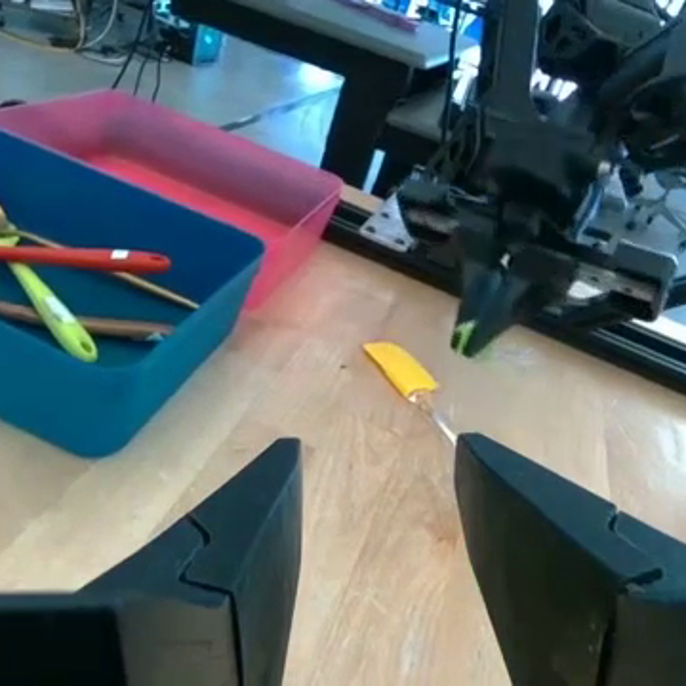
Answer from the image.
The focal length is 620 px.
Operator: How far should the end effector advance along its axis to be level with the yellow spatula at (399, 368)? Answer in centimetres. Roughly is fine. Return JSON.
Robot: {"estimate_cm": 32}
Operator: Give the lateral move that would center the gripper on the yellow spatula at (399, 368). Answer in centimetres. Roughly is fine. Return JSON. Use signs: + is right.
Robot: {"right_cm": 5}
